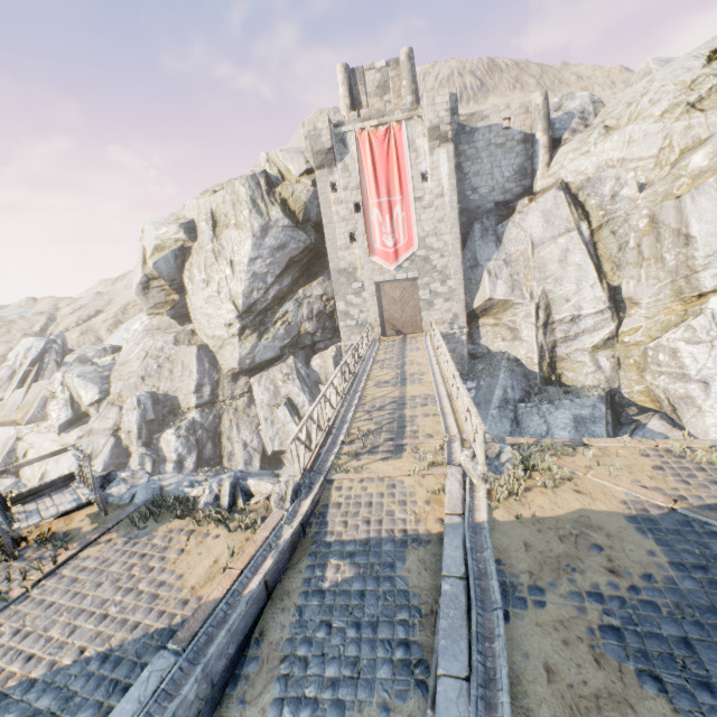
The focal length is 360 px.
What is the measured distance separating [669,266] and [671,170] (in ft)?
18.0

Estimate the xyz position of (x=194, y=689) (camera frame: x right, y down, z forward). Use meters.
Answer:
(-2.10, 4.25, 4.60)

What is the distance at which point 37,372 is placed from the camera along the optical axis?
104 ft

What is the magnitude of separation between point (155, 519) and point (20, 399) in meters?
33.0

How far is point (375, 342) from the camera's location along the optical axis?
973 inches

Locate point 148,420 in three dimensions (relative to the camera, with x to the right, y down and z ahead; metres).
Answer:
(-15.33, 4.54, 26.16)

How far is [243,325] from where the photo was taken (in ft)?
86.8

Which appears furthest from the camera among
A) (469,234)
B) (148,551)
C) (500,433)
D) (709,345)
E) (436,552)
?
(469,234)

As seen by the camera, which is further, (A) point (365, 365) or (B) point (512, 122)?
(B) point (512, 122)

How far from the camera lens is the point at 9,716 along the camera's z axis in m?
4.57

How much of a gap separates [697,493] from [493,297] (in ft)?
61.6

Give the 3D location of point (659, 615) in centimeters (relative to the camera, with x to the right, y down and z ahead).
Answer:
(391, 334, 466)

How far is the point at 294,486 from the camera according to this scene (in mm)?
8234

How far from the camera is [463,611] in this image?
194 inches

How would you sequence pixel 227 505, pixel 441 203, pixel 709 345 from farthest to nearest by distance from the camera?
pixel 441 203 > pixel 709 345 > pixel 227 505

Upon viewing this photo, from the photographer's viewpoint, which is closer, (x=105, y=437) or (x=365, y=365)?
(x=365, y=365)

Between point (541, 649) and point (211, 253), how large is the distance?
1150 inches

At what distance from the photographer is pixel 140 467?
2450 centimetres

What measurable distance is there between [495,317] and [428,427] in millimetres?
16671

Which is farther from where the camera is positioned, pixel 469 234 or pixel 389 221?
pixel 469 234

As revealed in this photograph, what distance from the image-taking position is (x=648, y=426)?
17.7 m

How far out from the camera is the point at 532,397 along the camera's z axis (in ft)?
71.6

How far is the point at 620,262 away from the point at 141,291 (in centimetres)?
3657
